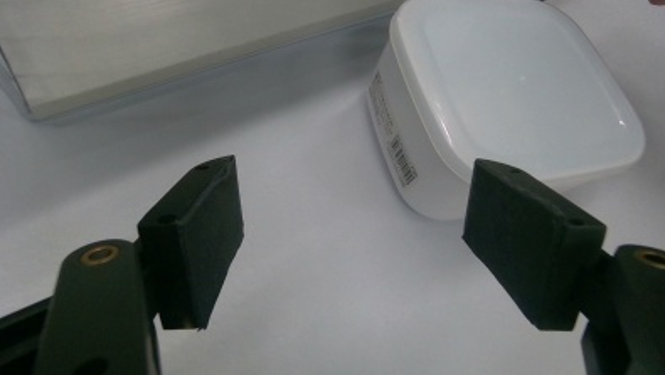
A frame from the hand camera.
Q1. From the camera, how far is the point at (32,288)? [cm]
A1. 15.0cm

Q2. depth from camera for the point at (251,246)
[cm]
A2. 18.0cm

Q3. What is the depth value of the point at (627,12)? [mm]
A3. 372mm

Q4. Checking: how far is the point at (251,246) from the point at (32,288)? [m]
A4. 0.091m

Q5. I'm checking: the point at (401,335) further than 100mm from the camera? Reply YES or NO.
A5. YES

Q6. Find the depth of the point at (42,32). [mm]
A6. 183mm

